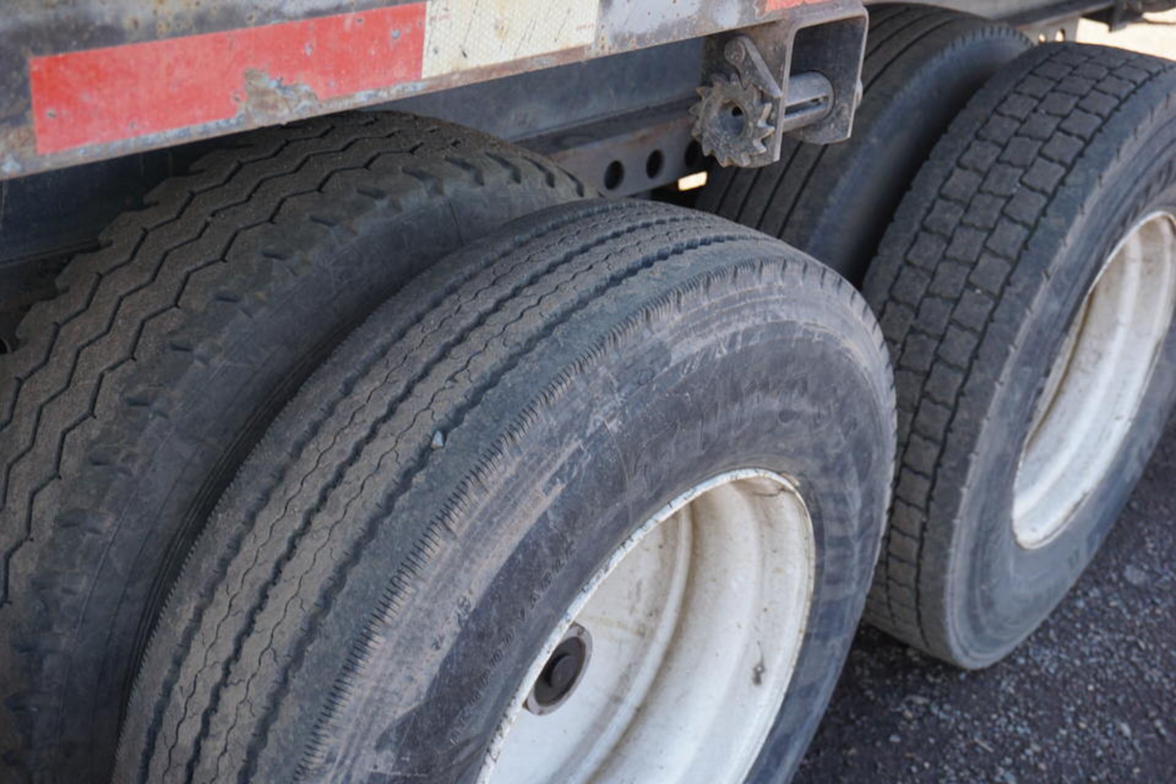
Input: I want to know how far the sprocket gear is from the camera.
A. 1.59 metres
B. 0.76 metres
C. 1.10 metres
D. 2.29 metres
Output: D. 2.29 metres
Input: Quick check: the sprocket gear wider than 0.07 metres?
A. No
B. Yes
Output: B. Yes
